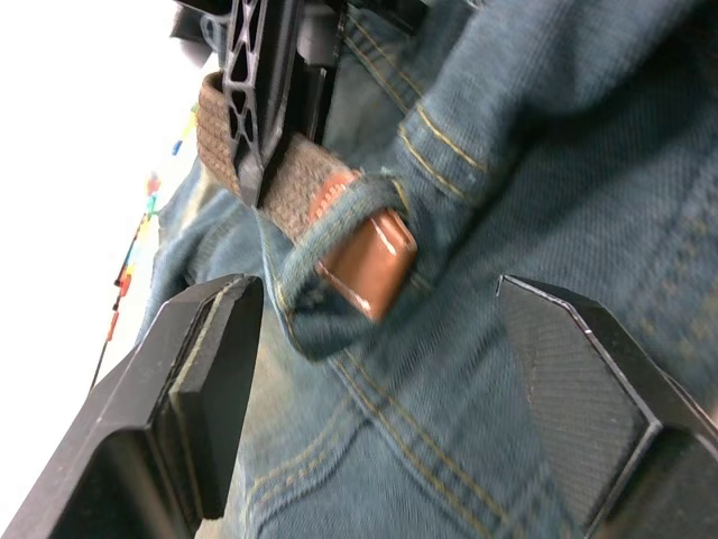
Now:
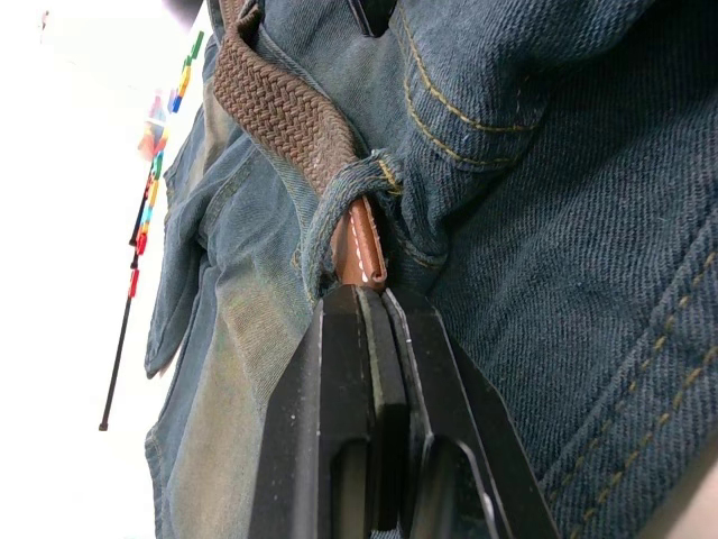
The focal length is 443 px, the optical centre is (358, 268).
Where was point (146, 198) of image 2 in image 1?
[136, 238]
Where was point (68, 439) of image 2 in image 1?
[16, 496]
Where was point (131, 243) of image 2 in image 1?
[116, 283]
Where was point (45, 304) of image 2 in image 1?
[15, 344]
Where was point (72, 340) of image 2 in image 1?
[38, 385]
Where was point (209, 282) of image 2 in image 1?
hidden
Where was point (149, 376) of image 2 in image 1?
hidden
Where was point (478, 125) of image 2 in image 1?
moved
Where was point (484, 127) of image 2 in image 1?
moved
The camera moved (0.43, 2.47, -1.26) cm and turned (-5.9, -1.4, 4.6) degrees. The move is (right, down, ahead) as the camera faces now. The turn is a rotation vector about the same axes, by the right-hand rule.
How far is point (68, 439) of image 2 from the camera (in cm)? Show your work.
Match in image 1: (16, 496)
Lens distortion: small
Corrected for the turn = (16, 496) rotated by (5.9, 1.4, -4.6) degrees = (65, 462)
Shift in y = 462 - 439 = 23 px
Pixels from centre = 462 - 268 = 194 px
Depth = (focal length * move down - pixels from centre * move ahead) / shift = (443 * 2.47 - 194 * (-1.26)) / 23 = (1094.21 - (-244.44)) / 23 = 1338.65 / 23 = 58.2 cm
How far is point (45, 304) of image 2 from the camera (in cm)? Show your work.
Match in image 1: (15, 344)
Lens distortion: small
Corrected for the turn = (15, 344) rotated by (5.9, 1.4, -4.6) degrees = (42, 323)
Shift in y = 323 - 304 = 19 px
Pixels from centre = 323 - 268 = 55 px
Depth = (focal length * move down - pixels from centre * move ahead) / shift = (443 * 2.47 - 55 * (-1.26)) / 19 = (1094.21 - (-69.3)) / 19 = 1163.51 / 19 = 61.2 cm
